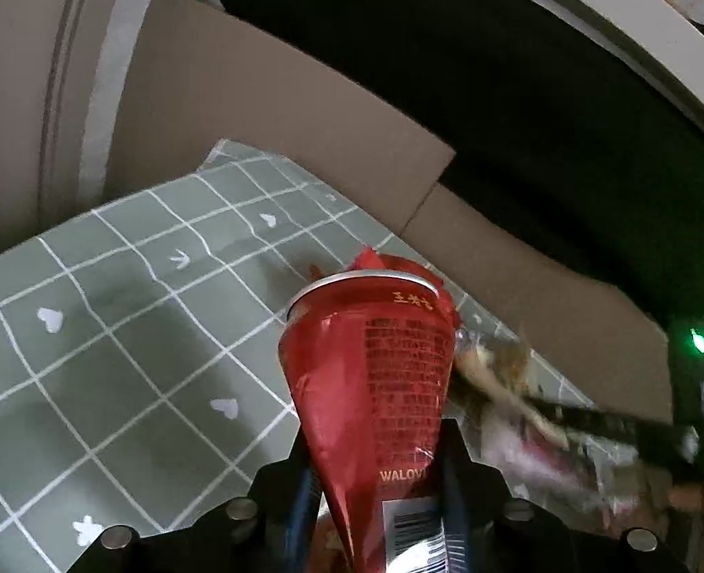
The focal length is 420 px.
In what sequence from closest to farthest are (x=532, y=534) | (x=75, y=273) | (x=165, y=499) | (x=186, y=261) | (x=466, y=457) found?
(x=532, y=534)
(x=466, y=457)
(x=165, y=499)
(x=75, y=273)
(x=186, y=261)

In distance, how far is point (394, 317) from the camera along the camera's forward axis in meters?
0.108

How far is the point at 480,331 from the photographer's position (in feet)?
1.227

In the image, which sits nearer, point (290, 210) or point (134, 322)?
point (134, 322)

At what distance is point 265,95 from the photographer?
0.445m

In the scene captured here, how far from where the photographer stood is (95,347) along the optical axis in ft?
0.605

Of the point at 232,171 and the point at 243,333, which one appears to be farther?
the point at 232,171

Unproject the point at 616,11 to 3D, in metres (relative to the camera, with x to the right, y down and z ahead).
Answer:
(0.208, -0.230, 0.238)

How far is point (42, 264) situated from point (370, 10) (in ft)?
1.150

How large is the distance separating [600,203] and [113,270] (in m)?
0.374

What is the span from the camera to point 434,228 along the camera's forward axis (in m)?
0.418

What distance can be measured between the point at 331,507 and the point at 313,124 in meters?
0.415

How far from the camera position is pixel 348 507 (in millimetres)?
88

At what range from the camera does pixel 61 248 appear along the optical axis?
0.686 ft

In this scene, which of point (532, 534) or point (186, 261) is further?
point (186, 261)

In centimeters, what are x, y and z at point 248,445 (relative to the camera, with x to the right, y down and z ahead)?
(-5.2, 7.7, 19.3)

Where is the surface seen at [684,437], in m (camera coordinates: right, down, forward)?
(0.202, 0.089, 0.185)

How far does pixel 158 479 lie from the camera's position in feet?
0.519

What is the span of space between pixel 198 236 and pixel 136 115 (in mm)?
423

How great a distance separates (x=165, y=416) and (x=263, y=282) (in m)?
0.123

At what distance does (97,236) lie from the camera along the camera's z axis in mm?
231

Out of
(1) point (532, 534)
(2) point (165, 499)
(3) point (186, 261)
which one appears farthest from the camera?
(3) point (186, 261)

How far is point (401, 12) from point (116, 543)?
1.375 feet
